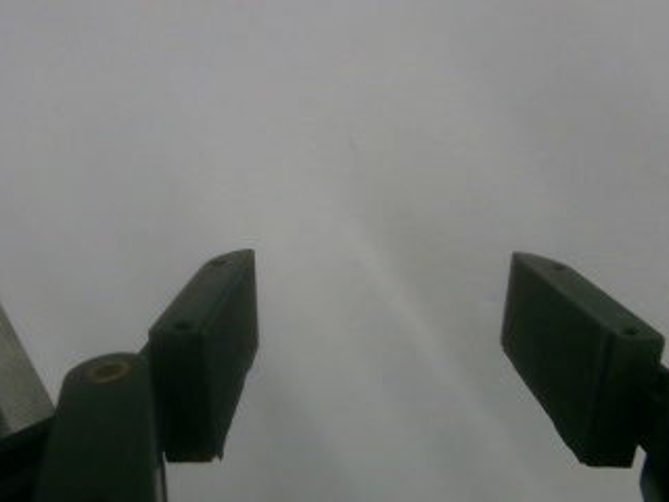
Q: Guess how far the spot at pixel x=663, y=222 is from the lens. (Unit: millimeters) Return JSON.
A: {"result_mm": 174}
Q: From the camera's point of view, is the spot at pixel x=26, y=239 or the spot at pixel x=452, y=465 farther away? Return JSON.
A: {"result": "spot at pixel x=26, y=239"}
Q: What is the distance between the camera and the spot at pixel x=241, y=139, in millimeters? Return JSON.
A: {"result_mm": 193}
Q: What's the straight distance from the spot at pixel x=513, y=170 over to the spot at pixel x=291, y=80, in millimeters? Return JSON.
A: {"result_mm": 100}
